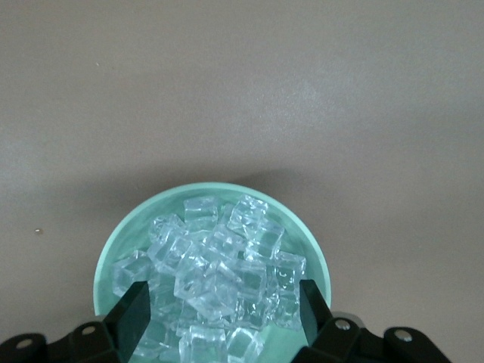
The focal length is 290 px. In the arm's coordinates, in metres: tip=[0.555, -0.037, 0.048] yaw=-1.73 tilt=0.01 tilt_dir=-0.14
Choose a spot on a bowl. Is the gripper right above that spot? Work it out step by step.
Bowl: at (113, 250)
Where the gripper would land: (225, 280)
Offset right in the image ≈ -0.063 m
Offset up in the image ≈ 0.021 m
Image right, in the arm's axes = (cos(yaw), sin(yaw)) = (cos(-1.73), sin(-1.73)) = (-0.159, -0.987)
Image up, in the arm's axes = (-sin(yaw), cos(yaw)) = (0.987, -0.159)
Move = offset right × image right + offset up × image up = -0.063 × (-0.159, -0.987) + 0.021 × (0.987, -0.159) = (0.031, 0.059) m
Target = tip + move = (0.555, -0.037) + (0.031, 0.059) = (0.586, 0.022) m
Length of the move = √(0.031² + 0.059²) = 0.067 m
Lined up (within 0.02 m)? 0.067 ≥ 0.02, so no
